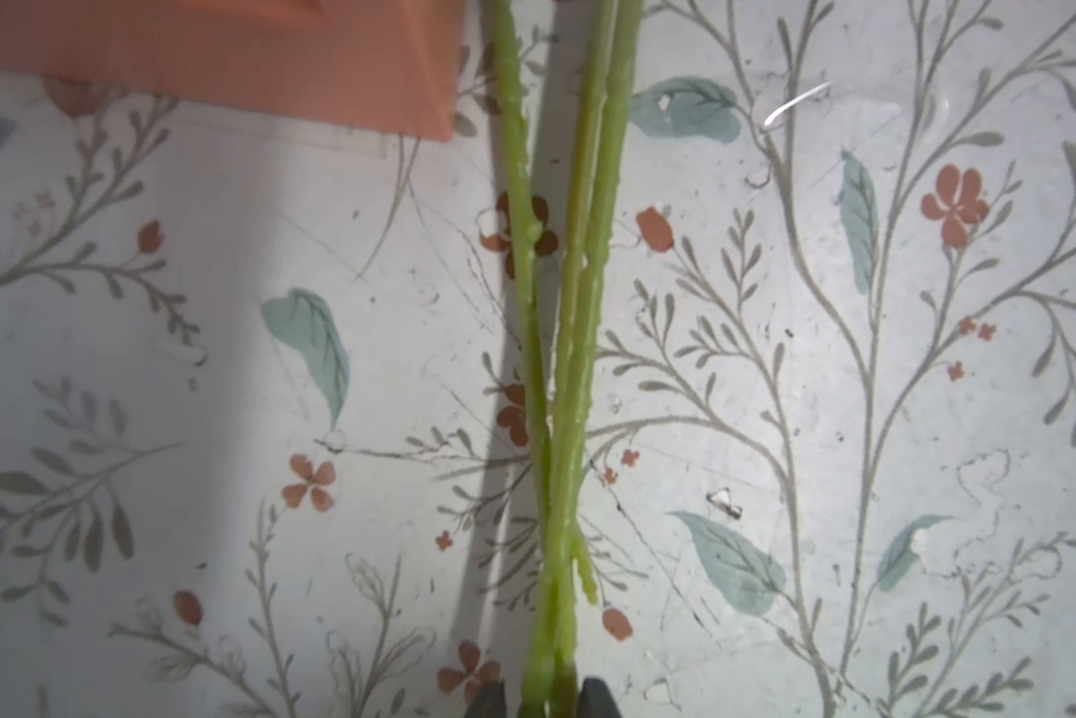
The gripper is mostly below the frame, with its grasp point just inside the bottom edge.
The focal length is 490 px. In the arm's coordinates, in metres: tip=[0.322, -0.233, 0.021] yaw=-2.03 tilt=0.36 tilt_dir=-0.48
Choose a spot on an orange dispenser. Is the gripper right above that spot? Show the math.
Orange dispenser: pixel (331, 56)
Where the gripper would land: (554, 696)
Gap right in the picture ≈ -0.035 m
Gap up in the picture ≈ 0.107 m
Picture right, in the arm's axes = (cos(yaw), sin(yaw)) = (cos(-2.03), sin(-2.03)) = (-0.443, -0.896)
Picture up, in the arm's axes = (-sin(yaw), cos(yaw)) = (0.896, -0.443)
Move = gap right × picture right + gap up × picture up = -0.035 × (-0.443, -0.896) + 0.107 × (0.896, -0.443) = (0.111, -0.016) m
Target = tip + move = (0.322, -0.233) + (0.111, -0.016) = (0.433, -0.249) m
Distance to move = √(0.111² + (-0.016)²) = 0.112 m
Lined up (within 0.02 m)? 0.112 ≥ 0.02, so no
